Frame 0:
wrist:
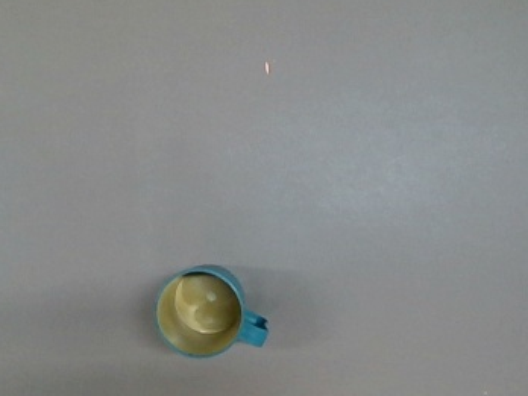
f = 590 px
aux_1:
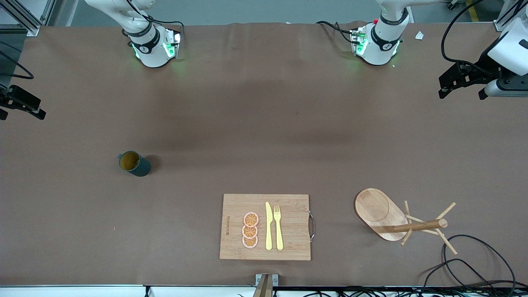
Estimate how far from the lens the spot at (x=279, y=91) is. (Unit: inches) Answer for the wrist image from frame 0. 24.6
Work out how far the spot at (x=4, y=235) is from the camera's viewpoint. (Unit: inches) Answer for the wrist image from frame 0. 24.8
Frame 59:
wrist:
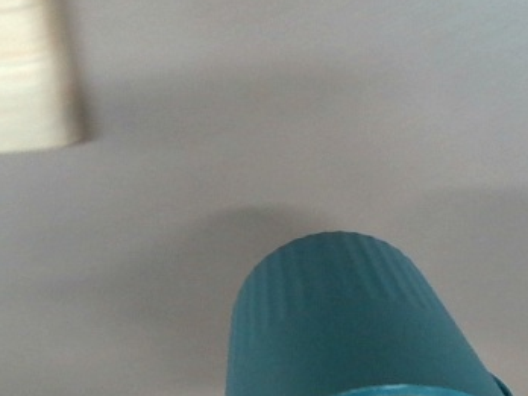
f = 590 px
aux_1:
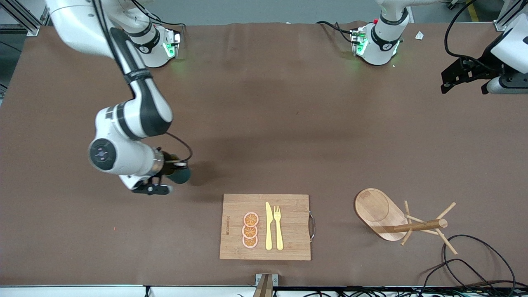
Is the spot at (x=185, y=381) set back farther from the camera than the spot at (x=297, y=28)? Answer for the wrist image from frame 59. Yes
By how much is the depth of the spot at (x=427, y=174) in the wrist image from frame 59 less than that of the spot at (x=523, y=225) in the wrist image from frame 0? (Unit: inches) 13.1
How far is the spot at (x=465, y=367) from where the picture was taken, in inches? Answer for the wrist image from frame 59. 5.6
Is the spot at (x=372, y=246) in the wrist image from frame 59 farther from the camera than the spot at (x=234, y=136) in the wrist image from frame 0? No
